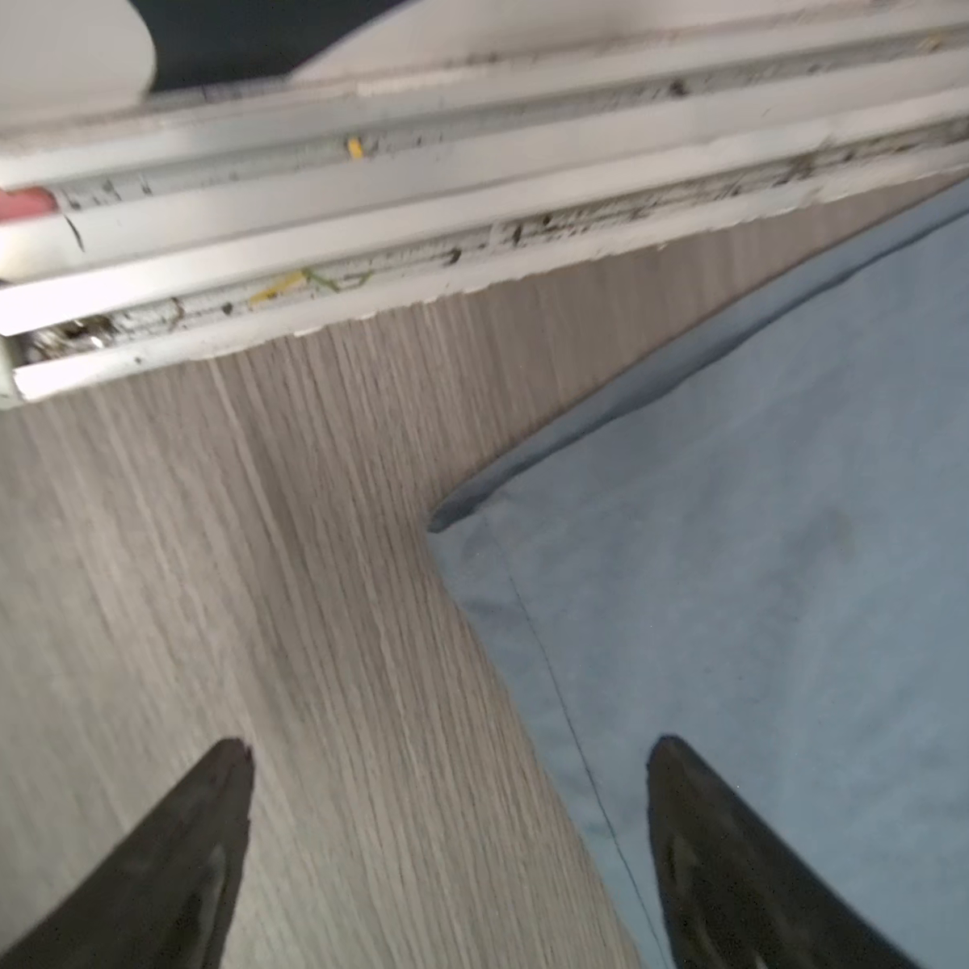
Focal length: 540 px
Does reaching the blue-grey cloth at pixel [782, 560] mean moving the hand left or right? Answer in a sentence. To bring the tool in line with the blue-grey cloth at pixel [782, 560], nudge it right.
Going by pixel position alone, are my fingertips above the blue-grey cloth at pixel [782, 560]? No.
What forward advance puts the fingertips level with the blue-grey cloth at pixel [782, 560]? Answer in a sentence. Measured along the approach axis, the fingertips are short of the blue-grey cloth at pixel [782, 560] by 0.081 meters.
